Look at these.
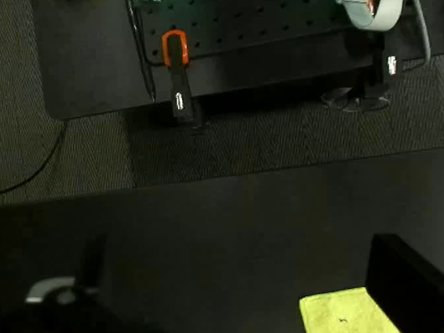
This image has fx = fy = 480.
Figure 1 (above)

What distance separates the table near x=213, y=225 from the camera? 62.6 centimeters
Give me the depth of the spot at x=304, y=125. 130.9 centimeters
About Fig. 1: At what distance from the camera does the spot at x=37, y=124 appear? 146.9 centimeters
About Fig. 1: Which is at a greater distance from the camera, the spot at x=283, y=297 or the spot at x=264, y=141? the spot at x=264, y=141
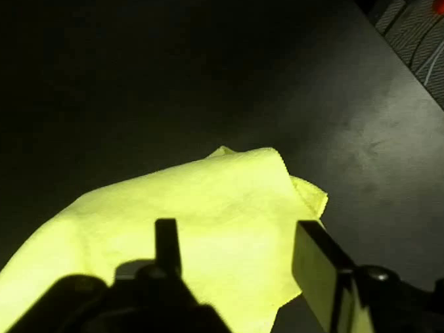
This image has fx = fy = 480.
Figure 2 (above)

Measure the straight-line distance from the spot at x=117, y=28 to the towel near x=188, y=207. 18.2 centimeters
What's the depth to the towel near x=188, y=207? 36.2 centimeters
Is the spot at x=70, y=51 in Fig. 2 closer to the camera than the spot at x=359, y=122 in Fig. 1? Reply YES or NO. YES
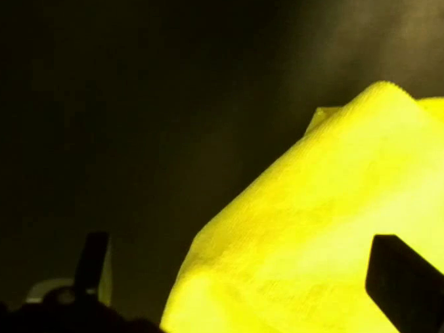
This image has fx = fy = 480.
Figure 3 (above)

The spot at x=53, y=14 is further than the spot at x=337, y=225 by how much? 8.2 centimeters
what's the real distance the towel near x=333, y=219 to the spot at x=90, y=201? 17.2 centimeters
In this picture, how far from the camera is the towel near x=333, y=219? 30.2 centimeters
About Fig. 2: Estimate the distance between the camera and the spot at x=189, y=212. 36.1 centimeters
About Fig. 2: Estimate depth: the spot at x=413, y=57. 132.9 centimeters
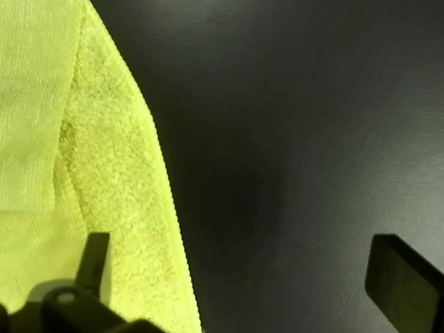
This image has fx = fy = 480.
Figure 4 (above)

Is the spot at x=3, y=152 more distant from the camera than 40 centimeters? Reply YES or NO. NO
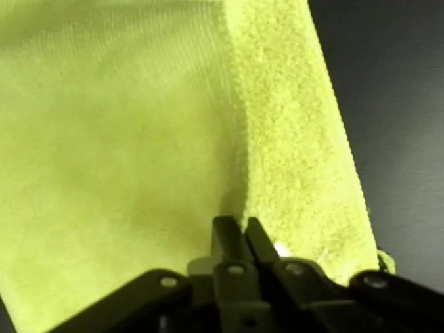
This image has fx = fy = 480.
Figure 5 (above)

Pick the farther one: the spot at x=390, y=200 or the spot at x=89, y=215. the spot at x=390, y=200
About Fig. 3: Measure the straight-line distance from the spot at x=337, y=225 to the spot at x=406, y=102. 8.9 centimeters
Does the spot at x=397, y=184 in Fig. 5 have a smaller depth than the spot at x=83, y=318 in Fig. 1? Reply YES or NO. NO
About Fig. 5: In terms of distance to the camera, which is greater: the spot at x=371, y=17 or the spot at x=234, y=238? the spot at x=371, y=17
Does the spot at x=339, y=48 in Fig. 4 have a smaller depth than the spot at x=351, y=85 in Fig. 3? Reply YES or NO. YES
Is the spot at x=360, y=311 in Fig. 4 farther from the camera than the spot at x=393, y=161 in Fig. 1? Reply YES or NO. NO
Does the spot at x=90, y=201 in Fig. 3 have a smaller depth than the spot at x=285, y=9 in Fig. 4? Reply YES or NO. NO
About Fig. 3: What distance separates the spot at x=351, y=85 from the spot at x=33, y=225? 25.2 centimeters
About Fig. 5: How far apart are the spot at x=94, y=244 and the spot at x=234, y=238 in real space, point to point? 5.3 centimeters
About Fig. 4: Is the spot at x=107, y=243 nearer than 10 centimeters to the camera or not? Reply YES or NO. NO
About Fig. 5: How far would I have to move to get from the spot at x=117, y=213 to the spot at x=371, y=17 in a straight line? 13.9 centimeters
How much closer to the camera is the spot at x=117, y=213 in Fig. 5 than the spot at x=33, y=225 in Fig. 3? 19.2 centimeters
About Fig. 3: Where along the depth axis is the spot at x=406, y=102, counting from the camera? 32.1 centimeters
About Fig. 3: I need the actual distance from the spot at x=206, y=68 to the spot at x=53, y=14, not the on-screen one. 13.8 centimeters
